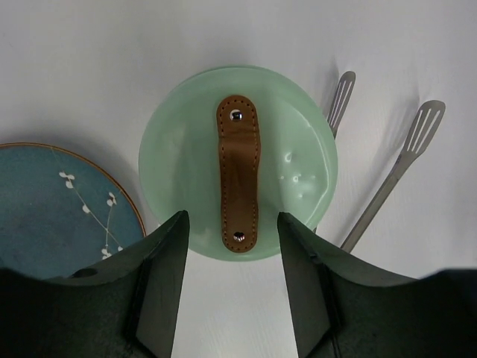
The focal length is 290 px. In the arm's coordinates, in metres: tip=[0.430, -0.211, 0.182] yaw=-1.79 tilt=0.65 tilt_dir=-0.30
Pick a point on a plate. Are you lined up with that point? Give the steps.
Plate: at (179, 173)
Spot straight below the gripper: (235, 217)
Gap right in the picture ≈ -0.030 m
Gap up in the picture ≈ 0.022 m
Picture right, in the arm's axes = (cos(yaw), sin(yaw)) = (cos(-1.79), sin(-1.79)) = (-0.217, -0.976)
Picture up, in the arm's axes = (-sin(yaw), cos(yaw)) = (0.976, -0.217)
Move = gap right * picture right + gap up * picture up = -0.030 * (-0.217, -0.976) + 0.022 * (0.976, -0.217) = (0.028, 0.025) m
Target = tip + move = (0.430, -0.211) + (0.028, 0.025) = (0.458, -0.186) m
Length of the move = sqrt(0.028^2 + 0.025^2) = 0.038 m
Lined up (within 0.02 m)? 0.038 >= 0.02, so no
